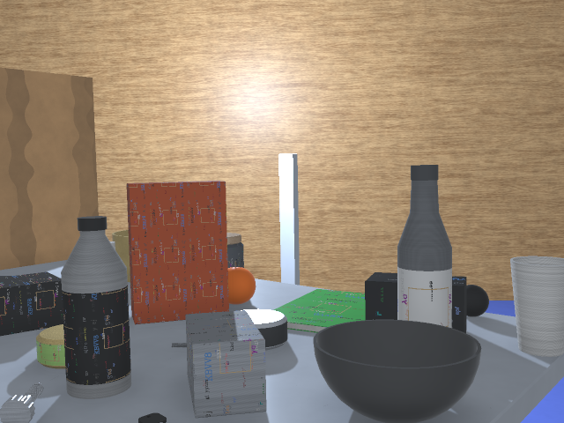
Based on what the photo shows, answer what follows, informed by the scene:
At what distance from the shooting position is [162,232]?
88.2 cm

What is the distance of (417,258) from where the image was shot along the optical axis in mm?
658

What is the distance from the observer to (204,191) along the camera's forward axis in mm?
898

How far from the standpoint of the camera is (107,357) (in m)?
0.599

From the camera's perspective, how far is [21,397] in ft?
1.746

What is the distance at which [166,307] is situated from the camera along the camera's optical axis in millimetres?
892

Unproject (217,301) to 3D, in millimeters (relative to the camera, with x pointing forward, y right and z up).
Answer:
(917, -101, -141)

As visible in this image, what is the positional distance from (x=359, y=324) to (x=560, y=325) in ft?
0.846

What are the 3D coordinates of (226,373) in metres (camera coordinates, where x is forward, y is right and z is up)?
(0.554, -0.052, -0.152)

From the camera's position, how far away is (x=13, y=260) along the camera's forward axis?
139.6 cm

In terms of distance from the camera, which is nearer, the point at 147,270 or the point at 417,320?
the point at 417,320

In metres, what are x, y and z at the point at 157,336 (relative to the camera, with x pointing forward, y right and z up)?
(0.818, -0.174, -0.174)

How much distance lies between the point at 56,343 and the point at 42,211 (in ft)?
2.792

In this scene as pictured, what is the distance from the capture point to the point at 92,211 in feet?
5.131

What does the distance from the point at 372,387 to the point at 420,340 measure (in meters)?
0.144

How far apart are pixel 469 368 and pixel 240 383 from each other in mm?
206

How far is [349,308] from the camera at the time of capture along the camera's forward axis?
91.8cm

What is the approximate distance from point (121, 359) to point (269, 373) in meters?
0.167

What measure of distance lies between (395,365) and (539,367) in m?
0.181
